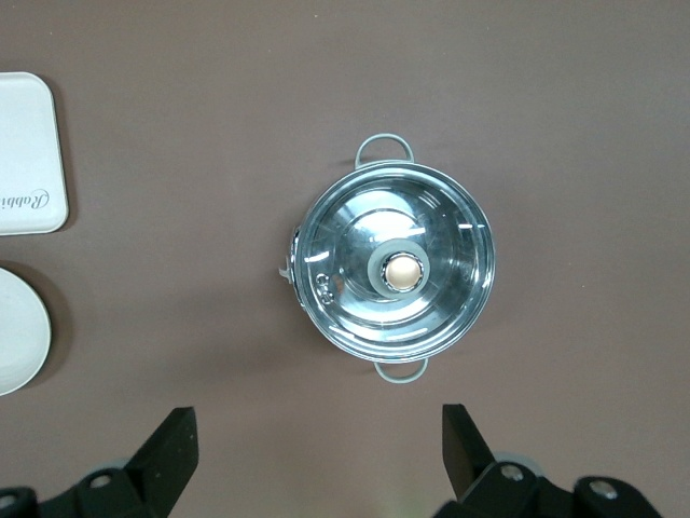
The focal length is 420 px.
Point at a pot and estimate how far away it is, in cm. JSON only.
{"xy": [394, 270], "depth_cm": 44.5}
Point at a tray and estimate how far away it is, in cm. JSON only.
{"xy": [27, 151], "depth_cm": 58.5}
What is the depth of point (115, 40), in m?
0.577
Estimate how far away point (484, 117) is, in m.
0.609
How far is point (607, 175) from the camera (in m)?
0.626
